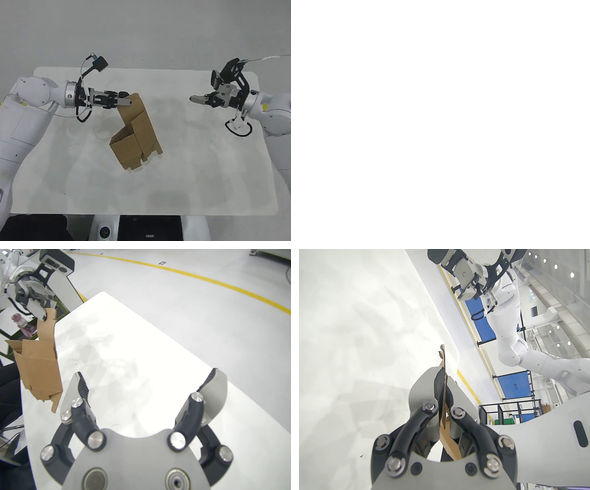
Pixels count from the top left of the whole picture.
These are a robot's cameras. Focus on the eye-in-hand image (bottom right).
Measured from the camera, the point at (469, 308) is 2.846 m away.
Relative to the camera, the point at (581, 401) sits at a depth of 0.337 m.
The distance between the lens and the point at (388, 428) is 0.278 m.
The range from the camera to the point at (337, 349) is 0.229 m.
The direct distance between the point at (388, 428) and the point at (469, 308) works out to 3.026 m.
